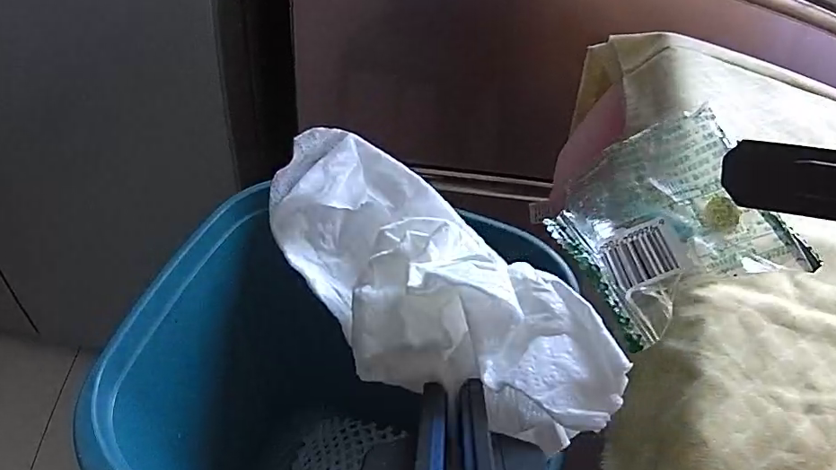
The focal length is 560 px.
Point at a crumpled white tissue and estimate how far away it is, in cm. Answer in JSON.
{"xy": [444, 297], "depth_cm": 11.3}
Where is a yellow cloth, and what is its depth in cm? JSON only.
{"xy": [803, 394], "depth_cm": 16.0}
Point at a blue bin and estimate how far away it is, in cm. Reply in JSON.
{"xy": [147, 385], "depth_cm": 22.1}
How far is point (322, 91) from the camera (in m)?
0.611
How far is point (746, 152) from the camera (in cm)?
13.1
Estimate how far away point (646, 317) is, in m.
0.193
